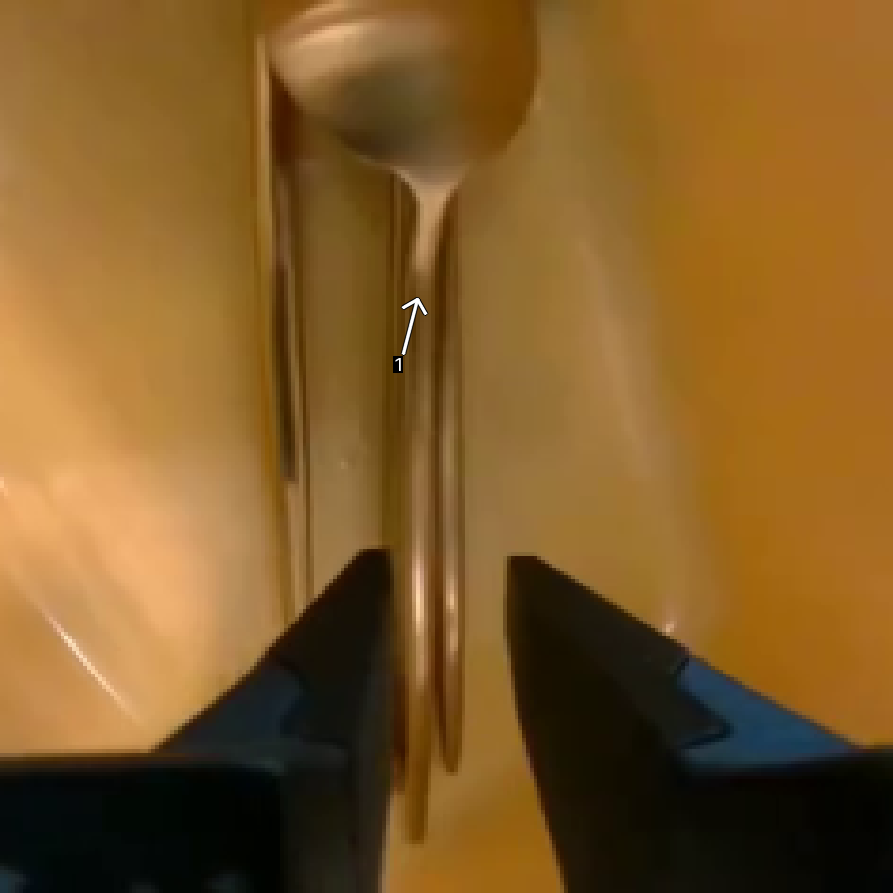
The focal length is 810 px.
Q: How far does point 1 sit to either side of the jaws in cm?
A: Left: 0.7 cm.
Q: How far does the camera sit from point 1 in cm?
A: 12.2 cm.
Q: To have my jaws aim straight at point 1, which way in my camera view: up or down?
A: Up.
